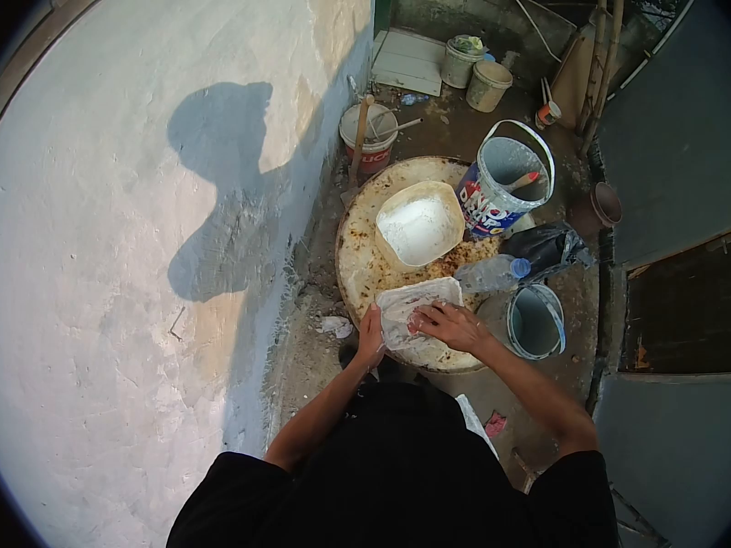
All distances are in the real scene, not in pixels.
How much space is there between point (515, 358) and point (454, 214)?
0.336 metres

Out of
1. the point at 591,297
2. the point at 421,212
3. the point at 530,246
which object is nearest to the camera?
the point at 530,246

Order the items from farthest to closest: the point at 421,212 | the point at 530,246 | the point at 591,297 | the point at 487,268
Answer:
the point at 591,297
the point at 421,212
the point at 530,246
the point at 487,268

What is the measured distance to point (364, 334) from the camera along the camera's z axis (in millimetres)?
520

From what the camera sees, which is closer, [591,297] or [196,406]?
[196,406]

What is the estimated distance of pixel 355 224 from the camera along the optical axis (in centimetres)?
66.8

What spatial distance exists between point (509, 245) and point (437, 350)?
314mm

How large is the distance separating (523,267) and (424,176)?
0.395 m

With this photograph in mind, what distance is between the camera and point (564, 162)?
1.818 m

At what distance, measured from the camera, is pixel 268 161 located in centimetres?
74.2

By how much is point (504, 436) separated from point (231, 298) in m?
1.724

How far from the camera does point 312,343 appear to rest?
1.445m

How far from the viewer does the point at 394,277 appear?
25.32 inches

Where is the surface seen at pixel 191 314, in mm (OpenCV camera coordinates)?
(-382, 88, 523)

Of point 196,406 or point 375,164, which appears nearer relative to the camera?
point 196,406

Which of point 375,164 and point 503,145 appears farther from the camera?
point 375,164

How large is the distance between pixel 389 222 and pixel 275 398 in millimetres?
1106

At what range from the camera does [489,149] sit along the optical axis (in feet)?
1.940

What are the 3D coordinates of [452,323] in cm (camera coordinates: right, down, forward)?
(13.8, 8.0, 43.0)

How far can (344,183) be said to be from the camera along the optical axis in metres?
1.649

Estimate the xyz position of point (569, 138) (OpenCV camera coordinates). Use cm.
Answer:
(188.6, -128.3, 186.6)

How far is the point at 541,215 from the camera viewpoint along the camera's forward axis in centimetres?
169.1

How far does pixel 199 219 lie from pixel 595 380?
2.443 m
